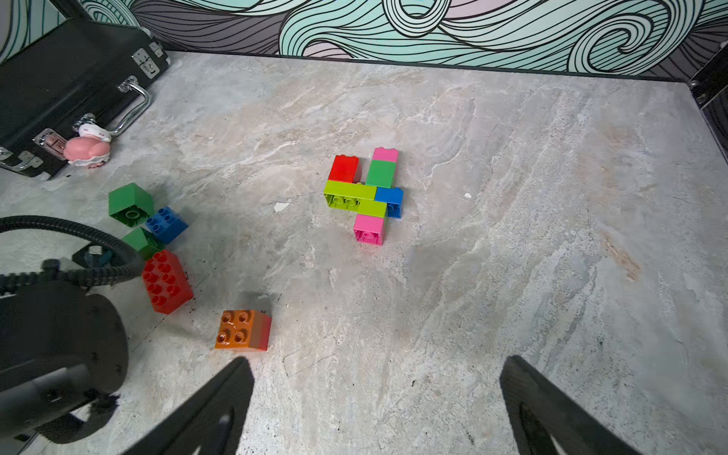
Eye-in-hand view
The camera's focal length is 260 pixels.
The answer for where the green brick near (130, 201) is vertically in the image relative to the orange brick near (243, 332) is up.
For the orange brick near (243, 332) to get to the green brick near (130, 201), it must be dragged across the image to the left.
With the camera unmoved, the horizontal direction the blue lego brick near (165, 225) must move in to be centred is right.
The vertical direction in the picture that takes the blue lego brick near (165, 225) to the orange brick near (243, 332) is down.
